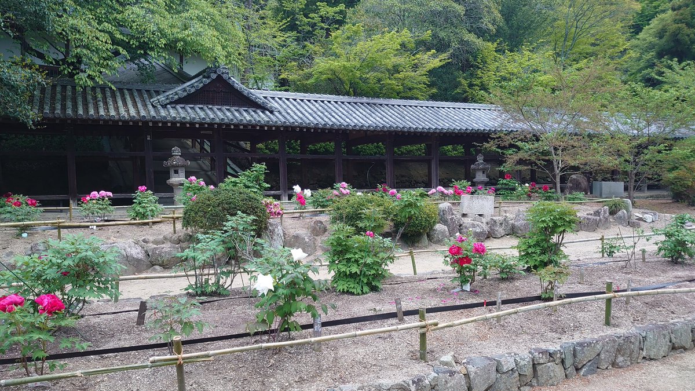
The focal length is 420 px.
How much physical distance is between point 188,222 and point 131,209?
233 cm

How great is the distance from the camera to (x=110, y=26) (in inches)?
464

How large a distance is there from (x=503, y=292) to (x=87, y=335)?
486 centimetres

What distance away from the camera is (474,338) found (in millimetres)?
4422

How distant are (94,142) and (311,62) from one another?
35.2ft

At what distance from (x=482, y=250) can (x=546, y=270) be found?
78 centimetres

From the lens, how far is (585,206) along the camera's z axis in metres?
14.0

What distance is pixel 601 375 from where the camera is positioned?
176 inches

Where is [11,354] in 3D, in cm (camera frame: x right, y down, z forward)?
(-299, 141, 378)

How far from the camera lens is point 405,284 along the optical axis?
6.16m

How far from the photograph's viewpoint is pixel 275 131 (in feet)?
43.6

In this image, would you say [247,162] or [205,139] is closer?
[205,139]

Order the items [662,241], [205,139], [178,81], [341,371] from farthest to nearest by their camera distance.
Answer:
[178,81]
[205,139]
[662,241]
[341,371]

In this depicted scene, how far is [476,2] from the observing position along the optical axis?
22.3 m

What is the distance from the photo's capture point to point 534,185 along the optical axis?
15.6 meters

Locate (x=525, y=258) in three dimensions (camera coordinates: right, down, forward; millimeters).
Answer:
(2510, 881, 5980)

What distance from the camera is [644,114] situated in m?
15.6

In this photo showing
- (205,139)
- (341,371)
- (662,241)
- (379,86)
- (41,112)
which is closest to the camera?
(341,371)

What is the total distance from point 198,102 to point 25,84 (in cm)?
441

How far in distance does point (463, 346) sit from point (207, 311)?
2905 mm

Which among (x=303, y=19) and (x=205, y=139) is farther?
(x=303, y=19)

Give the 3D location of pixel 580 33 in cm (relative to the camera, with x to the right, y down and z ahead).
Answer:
(1397, -974, 2550)

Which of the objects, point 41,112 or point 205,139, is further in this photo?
point 205,139
